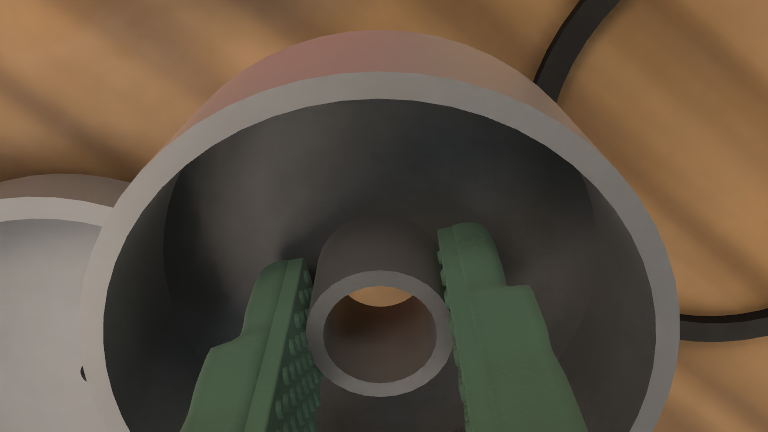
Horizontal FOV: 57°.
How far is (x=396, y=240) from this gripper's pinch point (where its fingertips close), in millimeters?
16

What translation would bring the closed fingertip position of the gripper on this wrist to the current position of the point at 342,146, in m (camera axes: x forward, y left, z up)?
(-0.007, 0.008, 0.029)

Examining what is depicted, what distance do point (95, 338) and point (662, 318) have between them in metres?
0.097

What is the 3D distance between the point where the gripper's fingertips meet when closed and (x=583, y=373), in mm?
48

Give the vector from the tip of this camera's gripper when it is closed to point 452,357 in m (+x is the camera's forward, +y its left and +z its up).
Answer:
(0.013, -0.017, -0.019)

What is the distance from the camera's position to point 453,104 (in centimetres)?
10.5

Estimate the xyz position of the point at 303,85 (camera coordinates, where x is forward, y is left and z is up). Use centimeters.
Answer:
(10.4, 1.2, 1.9)

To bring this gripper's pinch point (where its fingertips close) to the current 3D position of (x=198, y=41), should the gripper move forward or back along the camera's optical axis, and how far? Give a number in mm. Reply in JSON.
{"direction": "forward", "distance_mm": 64}

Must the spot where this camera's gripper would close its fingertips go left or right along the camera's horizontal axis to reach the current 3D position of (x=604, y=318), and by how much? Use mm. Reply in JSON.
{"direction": "right", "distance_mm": 48}

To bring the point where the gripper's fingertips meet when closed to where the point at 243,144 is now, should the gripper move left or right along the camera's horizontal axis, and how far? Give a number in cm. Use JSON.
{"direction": "left", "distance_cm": 2.8}

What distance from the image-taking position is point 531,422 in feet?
0.287

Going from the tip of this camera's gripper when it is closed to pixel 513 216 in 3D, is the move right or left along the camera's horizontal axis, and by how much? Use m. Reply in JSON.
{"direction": "right", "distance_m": 0.029}

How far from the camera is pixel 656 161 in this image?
0.231 metres

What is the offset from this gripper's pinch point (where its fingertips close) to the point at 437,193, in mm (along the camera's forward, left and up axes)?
(-3, -12, 19)

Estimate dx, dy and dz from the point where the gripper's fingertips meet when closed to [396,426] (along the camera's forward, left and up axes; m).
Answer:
(0.021, -0.004, -0.038)

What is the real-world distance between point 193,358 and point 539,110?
0.100 metres

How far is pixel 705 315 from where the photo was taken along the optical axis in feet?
0.836

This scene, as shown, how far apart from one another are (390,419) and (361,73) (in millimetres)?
100

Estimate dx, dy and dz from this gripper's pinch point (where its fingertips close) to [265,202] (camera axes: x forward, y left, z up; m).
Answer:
(-0.002, 0.024, 0.017)

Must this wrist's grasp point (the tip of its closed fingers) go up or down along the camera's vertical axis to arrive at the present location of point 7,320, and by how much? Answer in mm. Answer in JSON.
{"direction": "down", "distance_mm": 22}
